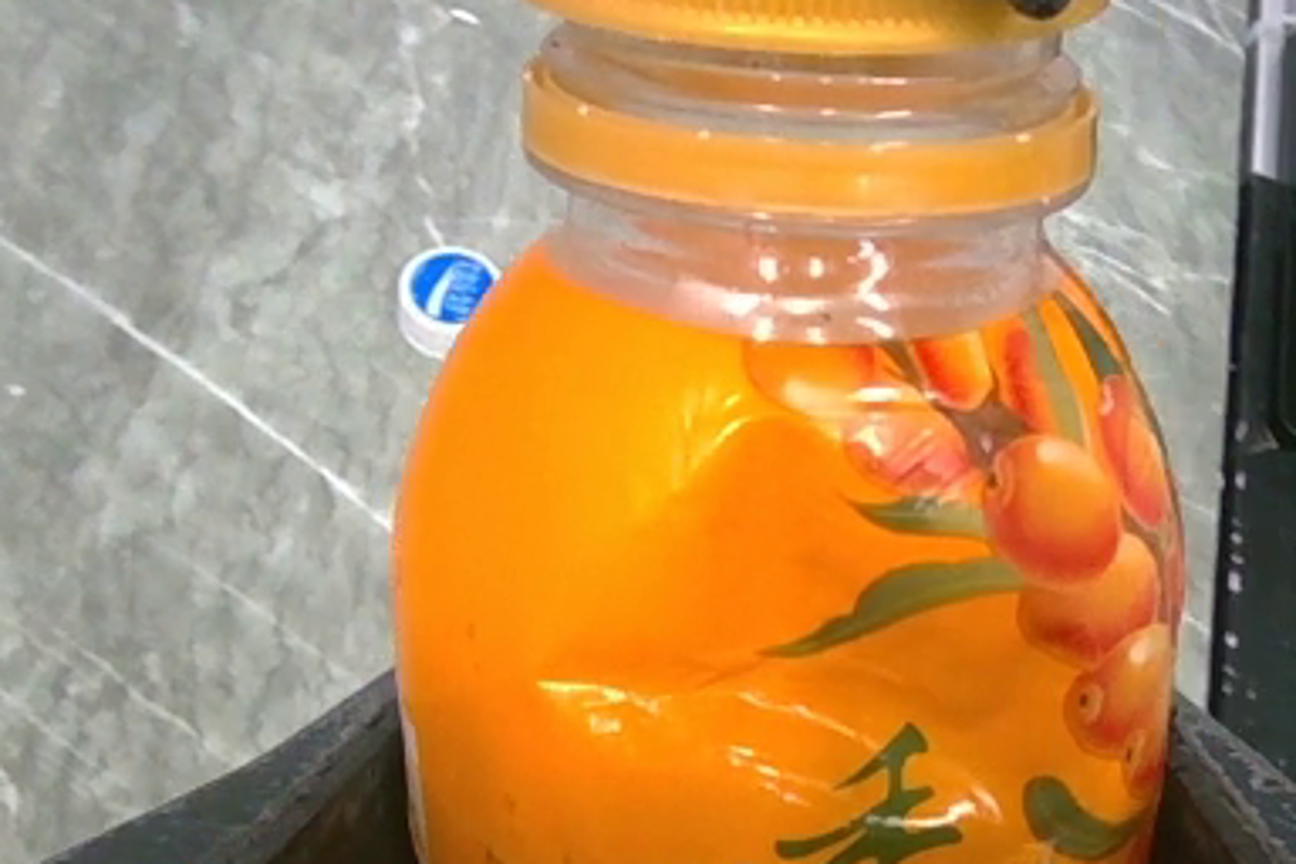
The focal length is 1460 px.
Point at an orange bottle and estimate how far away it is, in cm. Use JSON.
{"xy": [784, 528], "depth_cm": 9.0}
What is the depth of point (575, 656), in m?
0.09
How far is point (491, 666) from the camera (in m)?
0.10
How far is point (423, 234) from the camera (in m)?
0.44
